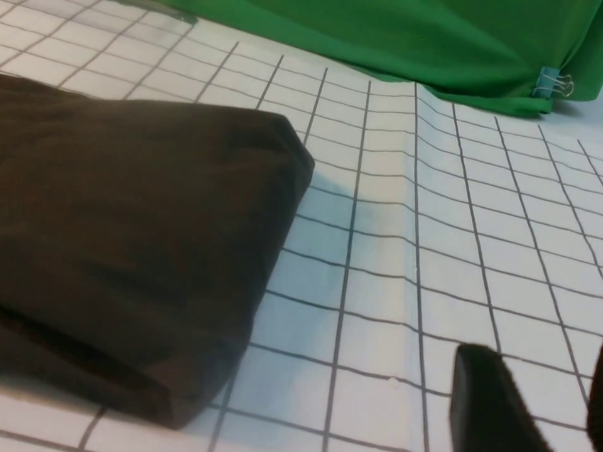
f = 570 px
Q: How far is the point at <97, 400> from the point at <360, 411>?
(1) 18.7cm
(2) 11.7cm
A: 2
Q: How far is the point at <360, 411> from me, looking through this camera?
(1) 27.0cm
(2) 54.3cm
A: 1
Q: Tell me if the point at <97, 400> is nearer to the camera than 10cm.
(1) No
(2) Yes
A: 1
